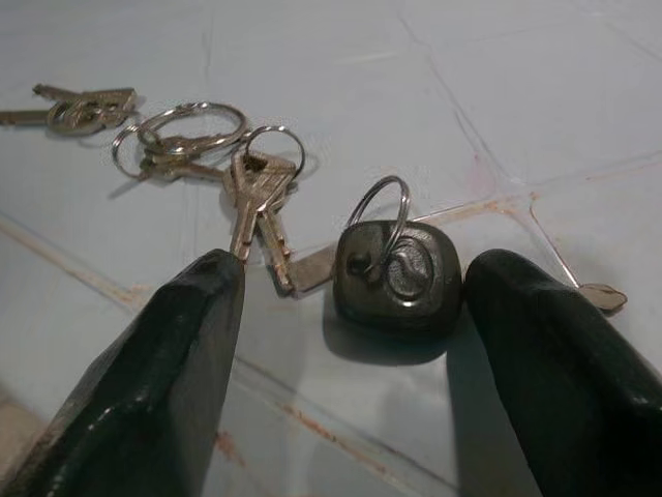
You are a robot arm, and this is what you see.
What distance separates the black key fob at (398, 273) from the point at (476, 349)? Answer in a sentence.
The direct distance between the black key fob at (398, 273) and the point at (476, 349) works out to 0.027 m.

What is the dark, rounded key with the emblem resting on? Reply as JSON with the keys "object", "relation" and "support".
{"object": "dark key with emblem", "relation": "on", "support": "white tiled surface"}

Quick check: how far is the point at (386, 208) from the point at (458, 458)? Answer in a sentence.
The straight-line distance between the point at (386, 208) and the point at (458, 458) is 0.073 m.

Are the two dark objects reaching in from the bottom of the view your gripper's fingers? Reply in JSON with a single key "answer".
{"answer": "yes"}

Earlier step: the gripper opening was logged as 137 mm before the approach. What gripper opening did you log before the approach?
The gripper opening was logged as 137 mm.

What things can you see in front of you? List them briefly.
Metal keys, key rings, a dark-headed key, tiles, gripper fingers

